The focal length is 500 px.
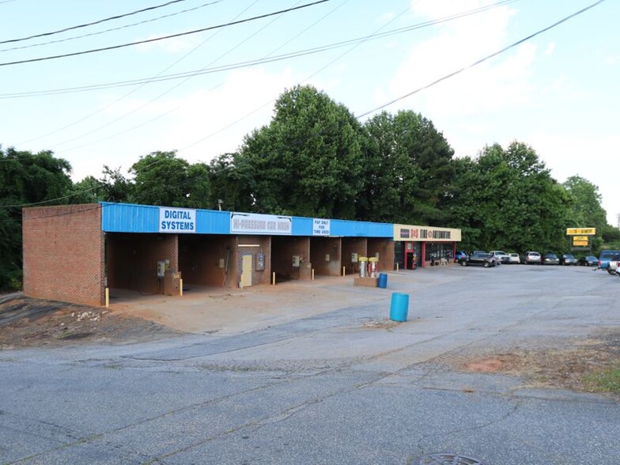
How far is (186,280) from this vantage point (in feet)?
97.3

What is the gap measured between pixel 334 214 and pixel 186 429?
53.8 metres

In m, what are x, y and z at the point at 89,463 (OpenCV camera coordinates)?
(-2.12, 2.22, 4.78)

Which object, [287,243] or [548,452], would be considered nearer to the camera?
[548,452]

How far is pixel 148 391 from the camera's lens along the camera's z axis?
303 inches

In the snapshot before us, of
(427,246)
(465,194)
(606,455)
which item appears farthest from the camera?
(465,194)

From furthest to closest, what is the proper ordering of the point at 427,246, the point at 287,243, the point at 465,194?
1. the point at 465,194
2. the point at 427,246
3. the point at 287,243

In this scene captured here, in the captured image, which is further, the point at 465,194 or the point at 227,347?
the point at 465,194

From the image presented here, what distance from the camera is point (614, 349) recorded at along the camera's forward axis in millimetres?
9375

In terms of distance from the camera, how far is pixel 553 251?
71.6 metres

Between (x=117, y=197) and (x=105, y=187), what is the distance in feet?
5.05

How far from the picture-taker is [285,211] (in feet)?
167

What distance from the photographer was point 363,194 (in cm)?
6494

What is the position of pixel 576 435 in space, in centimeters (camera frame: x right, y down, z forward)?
(281, 213, 522)

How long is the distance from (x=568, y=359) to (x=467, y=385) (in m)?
2.53

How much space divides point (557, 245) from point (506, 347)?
6828cm

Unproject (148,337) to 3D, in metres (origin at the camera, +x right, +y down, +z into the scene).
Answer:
(-5.15, 3.34, 15.81)

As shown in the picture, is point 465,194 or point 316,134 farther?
point 465,194

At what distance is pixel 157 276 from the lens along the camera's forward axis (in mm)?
24484

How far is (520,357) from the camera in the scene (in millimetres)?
9172

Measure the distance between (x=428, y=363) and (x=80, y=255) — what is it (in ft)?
56.2

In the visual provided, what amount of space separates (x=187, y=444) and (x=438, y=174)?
2592 inches

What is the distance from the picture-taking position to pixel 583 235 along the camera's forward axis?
2761 inches
